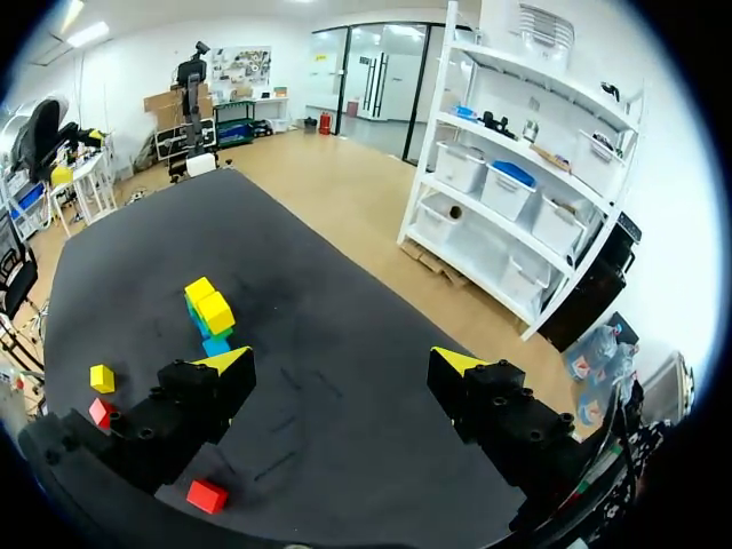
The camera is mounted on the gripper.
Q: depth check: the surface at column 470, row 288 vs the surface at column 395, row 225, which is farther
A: The surface at column 395, row 225.
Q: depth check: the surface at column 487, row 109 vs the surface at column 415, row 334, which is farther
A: The surface at column 487, row 109.
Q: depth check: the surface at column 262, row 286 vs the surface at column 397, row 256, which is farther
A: The surface at column 397, row 256.
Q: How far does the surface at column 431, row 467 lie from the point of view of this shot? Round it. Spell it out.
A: Nineteen centimetres.
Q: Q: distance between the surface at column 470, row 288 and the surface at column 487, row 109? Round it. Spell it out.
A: One hundred twenty-five centimetres.
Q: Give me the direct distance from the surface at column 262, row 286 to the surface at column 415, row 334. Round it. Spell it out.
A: Twenty-five centimetres.
